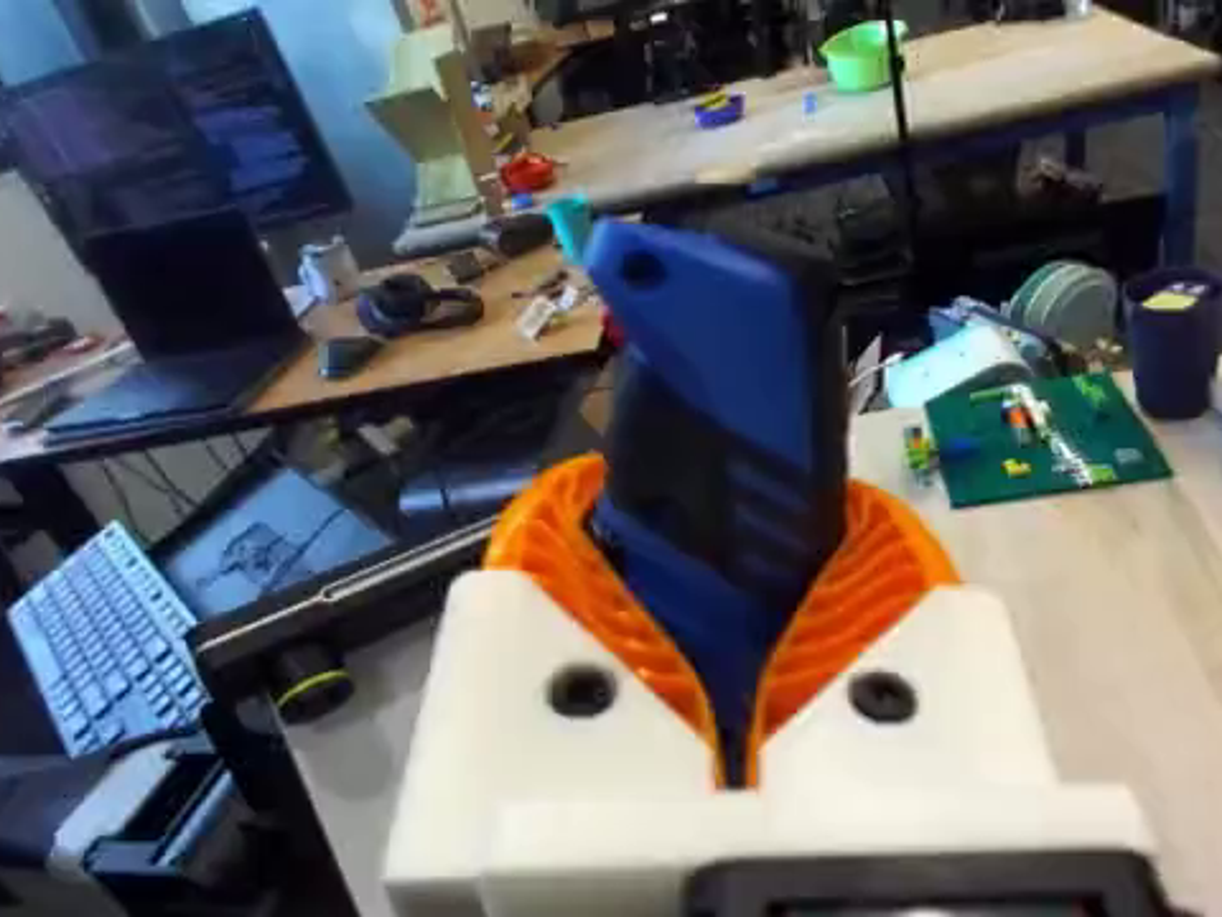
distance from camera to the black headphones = 163.2 cm
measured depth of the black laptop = 171.0 cm
